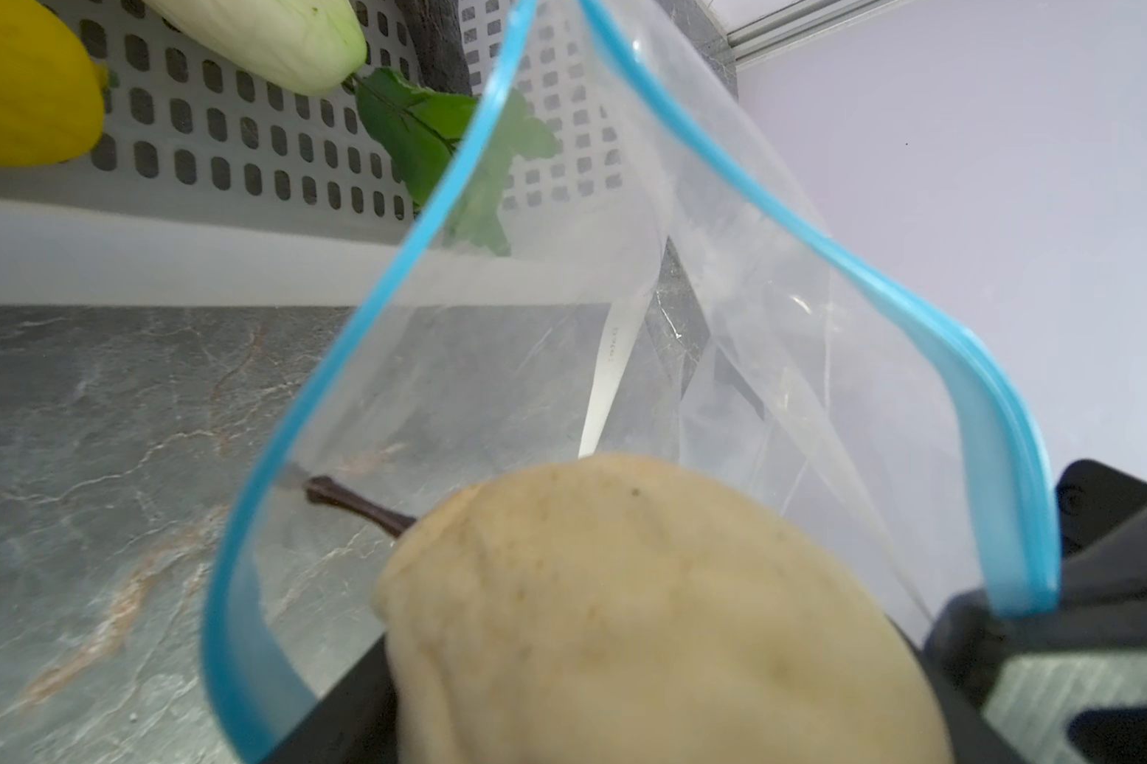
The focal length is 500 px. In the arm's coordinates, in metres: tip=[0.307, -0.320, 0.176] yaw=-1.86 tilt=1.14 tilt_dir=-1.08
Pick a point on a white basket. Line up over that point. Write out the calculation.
White basket: pixel (143, 253)
Where the gripper would land: (253, 556)
Gap right in the image ≈ -0.065 m
Gap up in the image ≈ 0.061 m
Image right, in the arm's axes = (cos(yaw), sin(yaw)) = (cos(-1.86), sin(-1.86)) = (-0.285, -0.958)
Image up, in the arm's axes = (-sin(yaw), cos(yaw)) = (0.958, -0.285)
Move = gap right * image right + gap up * image up = -0.065 * (-0.285, -0.958) + 0.061 * (0.958, -0.285) = (0.077, 0.045) m
Target = tip + move = (0.307, -0.320) + (0.077, 0.045) = (0.384, -0.275) m
Length of the move = sqrt(0.077^2 + 0.045^2) = 0.089 m
Lined up before the move (within 0.02 m)? 0.089 >= 0.02, so no
